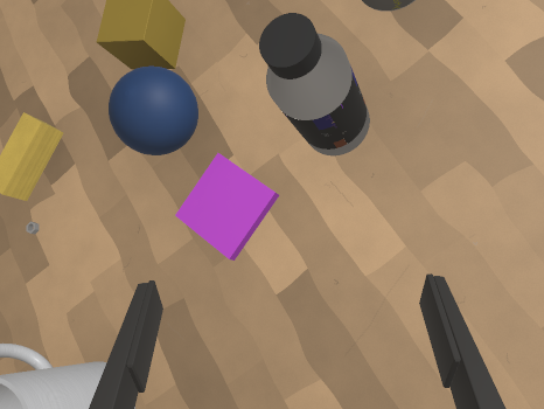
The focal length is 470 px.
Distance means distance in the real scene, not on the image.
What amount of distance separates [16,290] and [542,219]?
41.6 centimetres

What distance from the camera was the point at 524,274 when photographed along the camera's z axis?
280 mm

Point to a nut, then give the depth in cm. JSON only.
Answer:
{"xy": [33, 229], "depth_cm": 41.5}

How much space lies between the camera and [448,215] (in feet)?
0.991

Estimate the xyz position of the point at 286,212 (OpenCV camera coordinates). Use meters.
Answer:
(0.011, 0.006, 0.341)

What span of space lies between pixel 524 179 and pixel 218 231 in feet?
0.680

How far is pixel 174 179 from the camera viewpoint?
38.1cm

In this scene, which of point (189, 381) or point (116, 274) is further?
point (116, 274)

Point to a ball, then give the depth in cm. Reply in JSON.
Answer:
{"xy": [153, 110], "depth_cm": 32.8}

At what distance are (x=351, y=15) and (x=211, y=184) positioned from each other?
166 mm

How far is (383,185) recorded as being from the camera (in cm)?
32.1

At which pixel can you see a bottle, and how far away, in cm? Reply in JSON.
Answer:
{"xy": [314, 84], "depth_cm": 25.1}

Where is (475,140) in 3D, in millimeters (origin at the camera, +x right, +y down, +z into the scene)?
(133, -42, 306)

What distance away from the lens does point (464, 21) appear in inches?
12.82

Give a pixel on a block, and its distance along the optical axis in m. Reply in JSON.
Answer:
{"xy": [141, 28], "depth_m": 0.365}

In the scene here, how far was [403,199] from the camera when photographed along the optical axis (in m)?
0.314

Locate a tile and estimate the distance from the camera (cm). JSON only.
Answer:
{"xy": [227, 206], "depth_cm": 34.9}

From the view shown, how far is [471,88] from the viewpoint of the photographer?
0.314 metres

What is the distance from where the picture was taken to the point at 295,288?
0.327m

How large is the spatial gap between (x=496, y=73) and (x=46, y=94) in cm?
39.3
